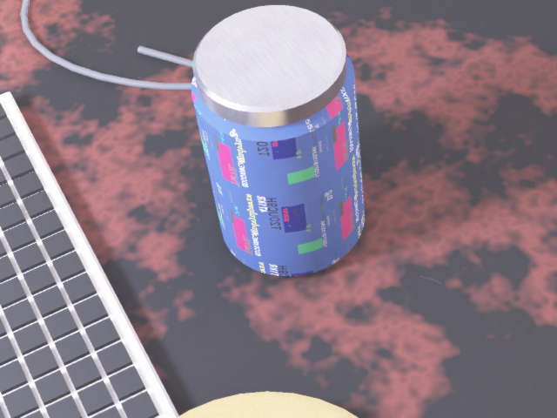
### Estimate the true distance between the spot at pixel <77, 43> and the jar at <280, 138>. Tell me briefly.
Looks like 0.305 m.

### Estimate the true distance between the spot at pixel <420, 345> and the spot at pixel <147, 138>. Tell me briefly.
Looks like 0.246 m.

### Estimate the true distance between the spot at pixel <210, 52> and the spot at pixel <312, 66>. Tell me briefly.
Looks like 0.057 m.

